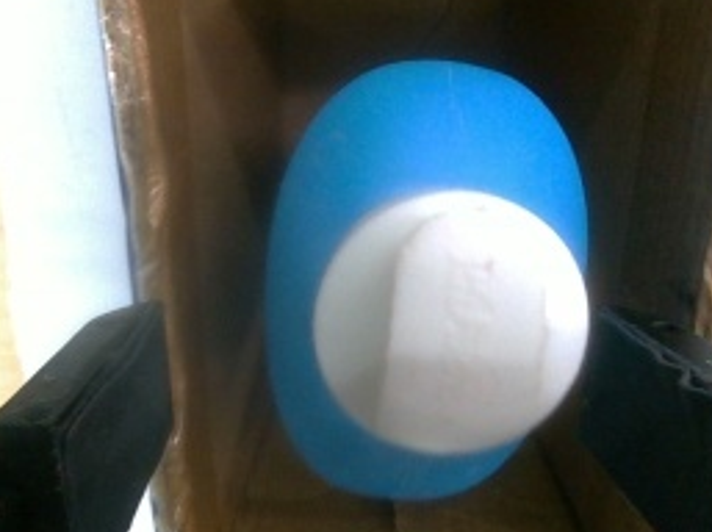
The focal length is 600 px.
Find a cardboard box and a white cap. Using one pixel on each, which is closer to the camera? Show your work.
Cardboard box: at (239, 40), depth ≈ 16.7 cm
White cap: at (452, 303), depth ≈ 6.3 cm
Compare the depths: 6.3 < 16.7
Closer to the camera: white cap
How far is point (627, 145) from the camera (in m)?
0.124
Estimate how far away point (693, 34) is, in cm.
10.0
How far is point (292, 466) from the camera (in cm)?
17.7
